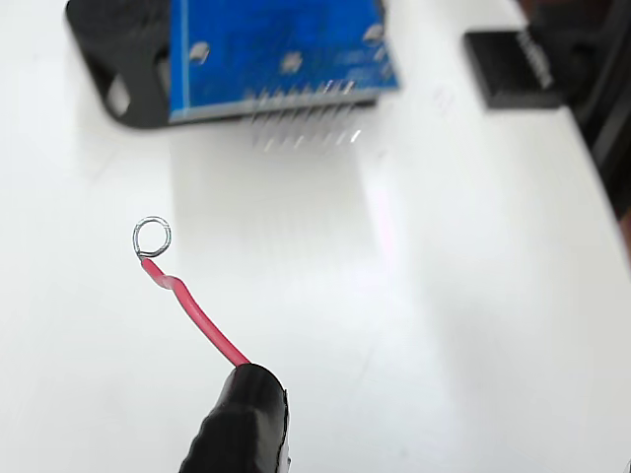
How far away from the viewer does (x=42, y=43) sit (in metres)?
0.351

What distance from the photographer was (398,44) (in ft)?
1.159

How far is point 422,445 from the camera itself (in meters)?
0.256

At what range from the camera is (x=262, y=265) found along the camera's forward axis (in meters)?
0.290

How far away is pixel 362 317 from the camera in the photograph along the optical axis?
281 millimetres

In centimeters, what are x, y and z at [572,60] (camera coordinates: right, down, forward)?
(13.0, -9.7, 33.7)

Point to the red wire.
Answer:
(196,320)

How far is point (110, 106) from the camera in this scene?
323mm

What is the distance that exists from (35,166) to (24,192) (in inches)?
0.63

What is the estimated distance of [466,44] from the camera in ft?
1.139

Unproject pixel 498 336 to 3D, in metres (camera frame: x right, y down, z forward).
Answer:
(0.070, 0.041, 0.278)

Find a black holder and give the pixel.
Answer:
(108, 68)

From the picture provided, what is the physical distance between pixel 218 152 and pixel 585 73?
0.195 m

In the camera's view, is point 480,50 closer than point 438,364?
No

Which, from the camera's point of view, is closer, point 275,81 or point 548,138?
point 275,81

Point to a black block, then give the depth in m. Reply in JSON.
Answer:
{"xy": [512, 68], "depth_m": 0.332}

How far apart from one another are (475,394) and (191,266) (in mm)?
132

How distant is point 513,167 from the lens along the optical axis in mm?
318

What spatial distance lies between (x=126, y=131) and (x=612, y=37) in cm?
24.2

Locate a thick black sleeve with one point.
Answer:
[243, 424]

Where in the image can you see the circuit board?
[276,48]
